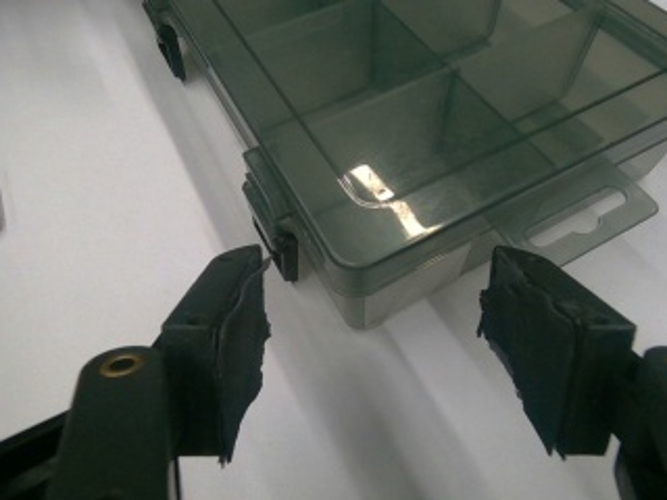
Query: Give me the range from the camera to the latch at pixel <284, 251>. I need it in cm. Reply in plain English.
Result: The latch at pixel <284, 251> sits 13.2cm from the camera.
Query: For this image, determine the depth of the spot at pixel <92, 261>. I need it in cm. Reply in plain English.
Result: The depth of the spot at pixel <92, 261> is 15.9cm.
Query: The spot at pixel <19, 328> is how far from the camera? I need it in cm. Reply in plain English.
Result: The spot at pixel <19, 328> is at a depth of 14.7cm.
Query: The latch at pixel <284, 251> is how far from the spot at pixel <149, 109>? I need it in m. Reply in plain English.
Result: The segment joining the spot at pixel <149, 109> and the latch at pixel <284, 251> has a length of 0.112m.
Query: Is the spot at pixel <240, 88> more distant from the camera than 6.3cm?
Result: Yes
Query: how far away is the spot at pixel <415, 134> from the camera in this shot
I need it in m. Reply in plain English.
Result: The spot at pixel <415, 134> lies at roughly 0.124m from the camera.
